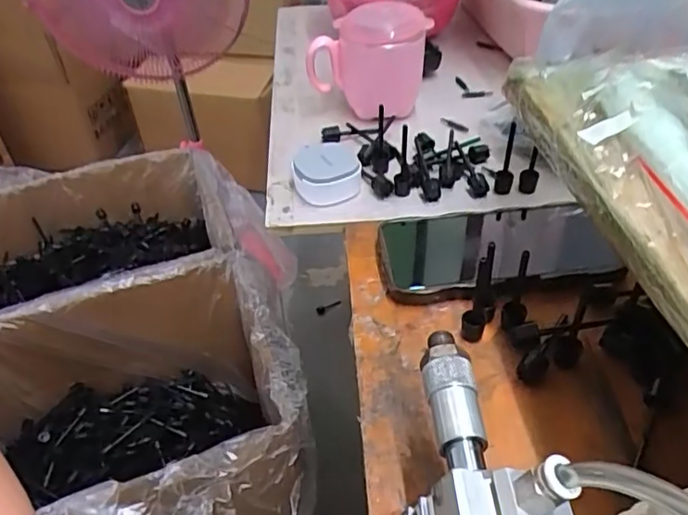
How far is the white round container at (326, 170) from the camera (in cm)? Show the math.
Opposite edges: (292, 173), (361, 173)
Physical size ≈ 5.9 cm
Size in pixels = 361 − 292 = 69 px
Focal length ≈ 580 px
Depth = focal length × physical size / size in pixels = 580 × 5.9 / 69 = 49.6 cm
